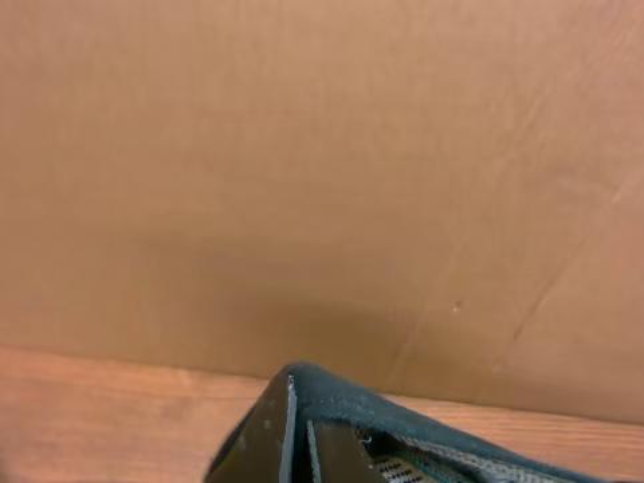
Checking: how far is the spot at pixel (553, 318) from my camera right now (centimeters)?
57.2 cm
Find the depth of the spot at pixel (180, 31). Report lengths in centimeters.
36.1 cm
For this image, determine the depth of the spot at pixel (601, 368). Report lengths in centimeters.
63.4 cm
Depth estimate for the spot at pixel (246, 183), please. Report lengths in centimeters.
45.1 cm
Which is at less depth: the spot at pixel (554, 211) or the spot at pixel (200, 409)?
the spot at pixel (554, 211)
